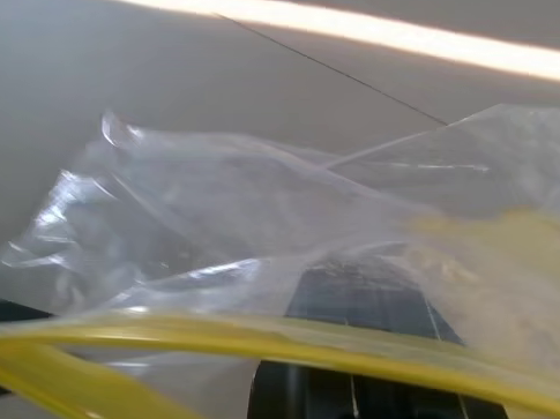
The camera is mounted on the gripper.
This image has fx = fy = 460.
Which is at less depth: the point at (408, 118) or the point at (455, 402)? the point at (455, 402)
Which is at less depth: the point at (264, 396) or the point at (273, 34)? the point at (264, 396)
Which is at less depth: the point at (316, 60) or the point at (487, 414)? the point at (487, 414)
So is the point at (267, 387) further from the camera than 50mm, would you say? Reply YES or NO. YES
